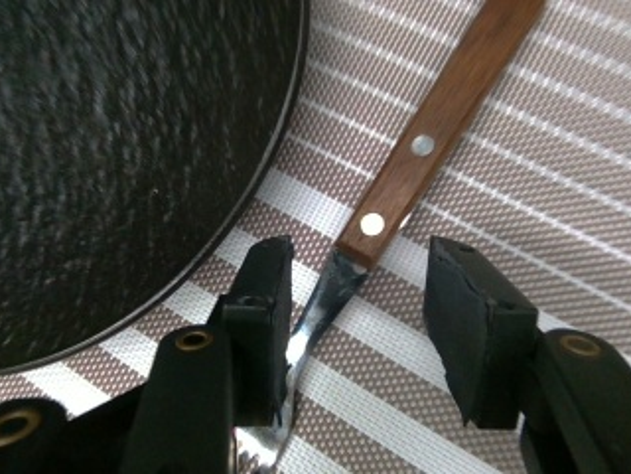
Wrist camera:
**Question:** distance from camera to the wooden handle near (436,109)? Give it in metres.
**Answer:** roughly 0.129 m

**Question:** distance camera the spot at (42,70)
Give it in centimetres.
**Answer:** roughly 15.1 cm

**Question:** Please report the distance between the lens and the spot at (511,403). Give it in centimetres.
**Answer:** roughly 7.4 cm

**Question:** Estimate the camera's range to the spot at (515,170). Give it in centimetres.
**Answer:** roughly 13.2 cm

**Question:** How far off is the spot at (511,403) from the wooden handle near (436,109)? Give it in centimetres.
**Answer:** roughly 8.7 cm

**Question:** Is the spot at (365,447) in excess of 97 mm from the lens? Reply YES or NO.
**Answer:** YES

